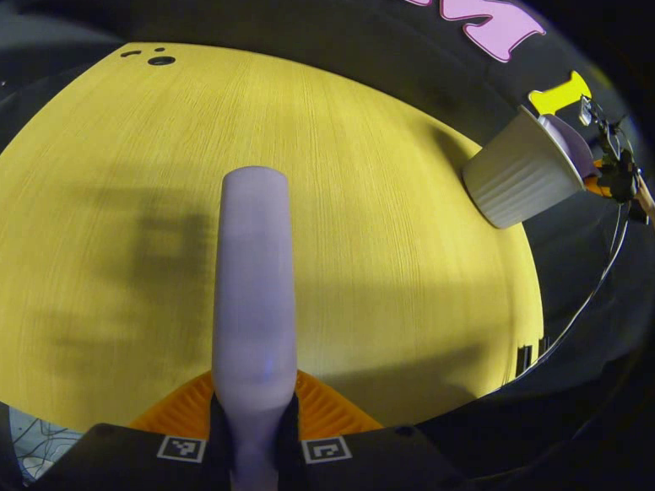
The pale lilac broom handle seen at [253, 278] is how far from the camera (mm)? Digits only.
112
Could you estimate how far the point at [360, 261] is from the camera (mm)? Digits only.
276
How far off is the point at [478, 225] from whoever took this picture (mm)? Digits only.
435
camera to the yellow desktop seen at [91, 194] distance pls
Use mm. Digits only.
173
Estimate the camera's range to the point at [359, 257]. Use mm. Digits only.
278
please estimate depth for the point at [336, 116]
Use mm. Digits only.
370
